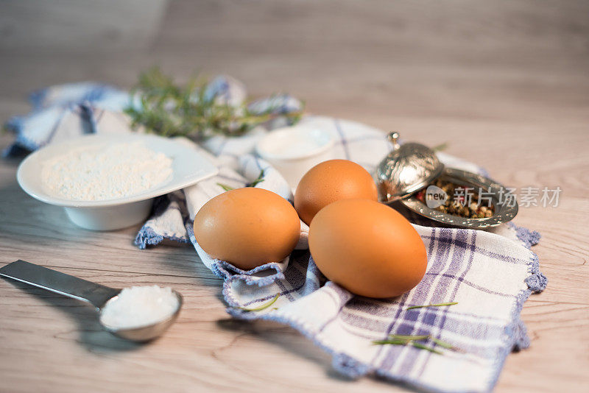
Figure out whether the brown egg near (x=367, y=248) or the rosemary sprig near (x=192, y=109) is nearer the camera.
brown egg

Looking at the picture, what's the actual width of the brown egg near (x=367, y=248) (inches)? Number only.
1.8

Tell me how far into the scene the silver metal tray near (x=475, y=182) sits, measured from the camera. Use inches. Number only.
18.2

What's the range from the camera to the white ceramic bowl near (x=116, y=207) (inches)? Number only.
17.7

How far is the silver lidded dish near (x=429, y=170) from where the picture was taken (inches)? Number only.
18.2

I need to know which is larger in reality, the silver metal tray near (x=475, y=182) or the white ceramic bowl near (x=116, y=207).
white ceramic bowl

